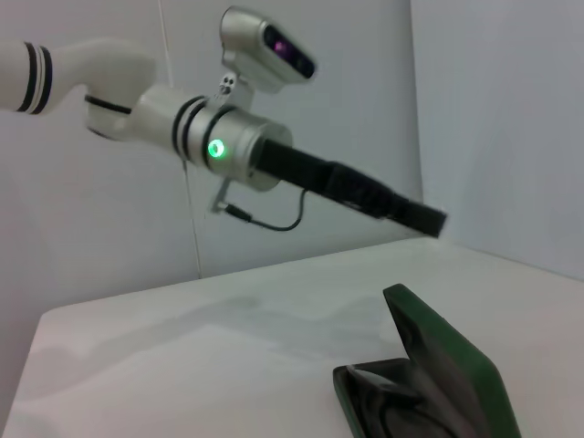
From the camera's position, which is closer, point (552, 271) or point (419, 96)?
point (552, 271)

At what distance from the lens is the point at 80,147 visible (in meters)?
0.73

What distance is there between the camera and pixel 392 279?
2.421 ft

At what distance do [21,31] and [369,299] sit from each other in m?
0.53

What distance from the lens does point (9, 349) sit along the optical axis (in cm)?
74.6

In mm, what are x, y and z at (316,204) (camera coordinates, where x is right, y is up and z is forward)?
(28, 25, 875)

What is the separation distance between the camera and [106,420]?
1.498 feet

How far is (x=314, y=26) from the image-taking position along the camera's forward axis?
2.650 ft

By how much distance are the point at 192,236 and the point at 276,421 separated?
426 millimetres

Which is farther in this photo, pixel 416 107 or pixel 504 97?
pixel 416 107

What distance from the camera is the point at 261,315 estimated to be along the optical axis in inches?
25.81

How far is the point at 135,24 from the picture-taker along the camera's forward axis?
2.345 feet

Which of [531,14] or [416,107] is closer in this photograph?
[531,14]

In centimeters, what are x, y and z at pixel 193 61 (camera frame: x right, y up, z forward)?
(-14.2, 21.6, 75.4)

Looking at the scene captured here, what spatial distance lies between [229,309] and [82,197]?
0.835 feet

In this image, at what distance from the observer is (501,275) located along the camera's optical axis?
2.346 ft

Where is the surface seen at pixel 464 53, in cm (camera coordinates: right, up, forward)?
(22.6, 22.7, 75.7)

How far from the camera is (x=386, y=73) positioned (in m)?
0.87

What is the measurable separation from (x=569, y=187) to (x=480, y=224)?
0.17 m

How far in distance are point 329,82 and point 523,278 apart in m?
0.39

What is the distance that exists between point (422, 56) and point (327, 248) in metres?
0.33
